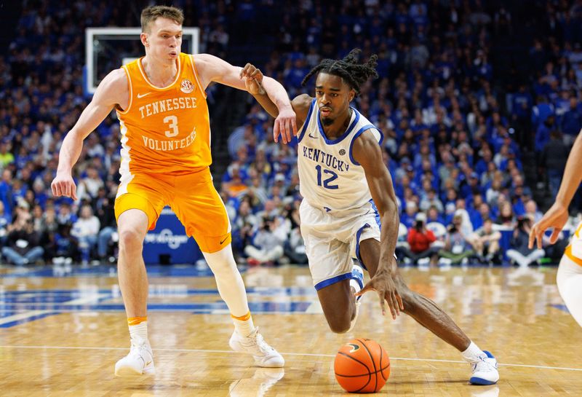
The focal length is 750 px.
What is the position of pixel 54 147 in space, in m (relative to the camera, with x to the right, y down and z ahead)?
(-5.58, -1.20, 17.75)

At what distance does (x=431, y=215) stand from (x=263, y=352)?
33.7 feet

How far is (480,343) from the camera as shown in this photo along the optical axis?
20.0 ft

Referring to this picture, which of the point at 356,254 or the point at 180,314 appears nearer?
the point at 356,254

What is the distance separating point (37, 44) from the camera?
2181 centimetres

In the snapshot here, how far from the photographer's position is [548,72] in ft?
62.5

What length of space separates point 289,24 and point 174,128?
669 inches

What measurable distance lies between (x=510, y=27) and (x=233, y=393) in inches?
749

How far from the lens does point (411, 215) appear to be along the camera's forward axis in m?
15.2

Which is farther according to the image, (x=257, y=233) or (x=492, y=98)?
(x=492, y=98)

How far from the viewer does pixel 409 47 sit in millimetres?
20156

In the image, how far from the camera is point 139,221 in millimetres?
4680

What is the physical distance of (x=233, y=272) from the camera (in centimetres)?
521

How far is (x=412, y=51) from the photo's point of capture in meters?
20.0

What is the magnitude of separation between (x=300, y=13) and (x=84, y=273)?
11.3 m

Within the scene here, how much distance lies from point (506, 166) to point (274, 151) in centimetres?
516

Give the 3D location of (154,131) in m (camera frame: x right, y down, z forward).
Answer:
(-0.91, -0.45, 5.03)

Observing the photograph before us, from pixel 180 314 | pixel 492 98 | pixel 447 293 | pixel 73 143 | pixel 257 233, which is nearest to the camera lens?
pixel 73 143

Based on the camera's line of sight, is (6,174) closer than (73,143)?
No

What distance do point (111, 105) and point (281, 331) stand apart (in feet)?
9.34

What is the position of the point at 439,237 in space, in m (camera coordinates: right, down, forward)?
(2.94, 0.77, 14.90)

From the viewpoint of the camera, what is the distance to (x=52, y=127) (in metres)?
18.9

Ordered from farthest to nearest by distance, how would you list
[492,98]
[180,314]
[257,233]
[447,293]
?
[492,98] → [257,233] → [447,293] → [180,314]
